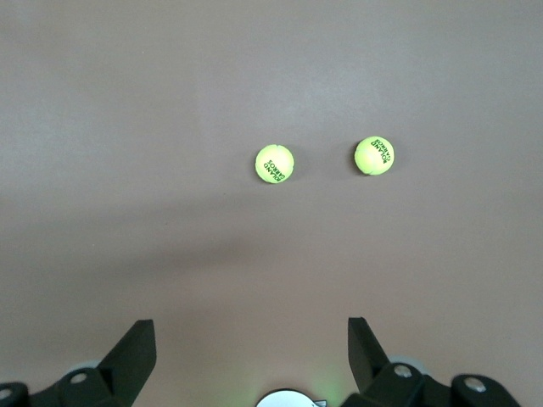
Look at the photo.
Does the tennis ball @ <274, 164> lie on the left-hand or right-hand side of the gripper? Right.
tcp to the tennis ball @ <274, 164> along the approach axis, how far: 41 centimetres.
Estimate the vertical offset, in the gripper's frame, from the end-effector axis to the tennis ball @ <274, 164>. 8 centimetres up.
